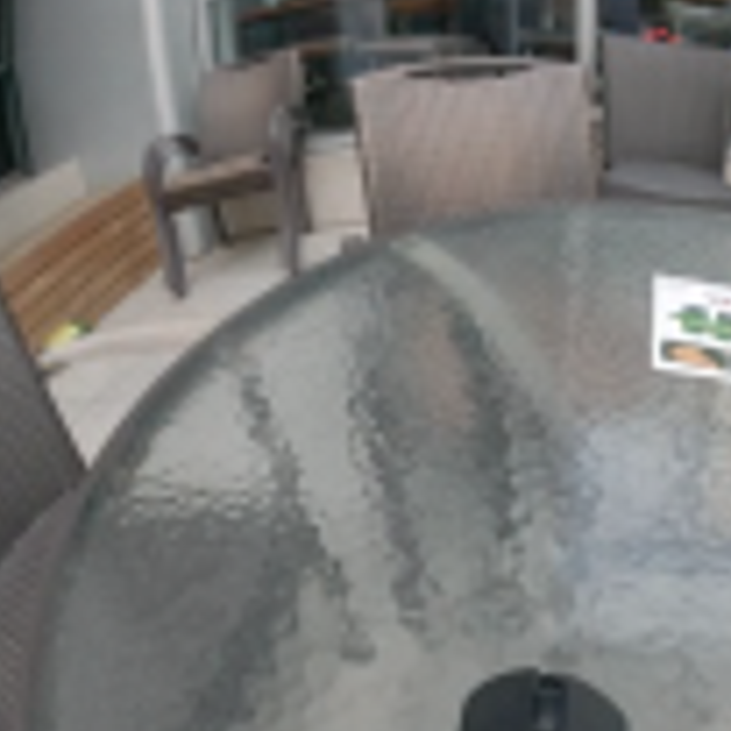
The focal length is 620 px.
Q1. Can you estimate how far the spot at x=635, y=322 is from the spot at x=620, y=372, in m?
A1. 0.070 meters

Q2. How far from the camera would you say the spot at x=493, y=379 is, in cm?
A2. 39.0 centimeters

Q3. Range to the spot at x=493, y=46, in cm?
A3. 260.3 centimeters

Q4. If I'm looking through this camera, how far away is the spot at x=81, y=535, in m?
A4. 0.342 meters

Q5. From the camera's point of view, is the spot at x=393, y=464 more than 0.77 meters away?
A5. no

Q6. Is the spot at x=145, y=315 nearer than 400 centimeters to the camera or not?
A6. yes

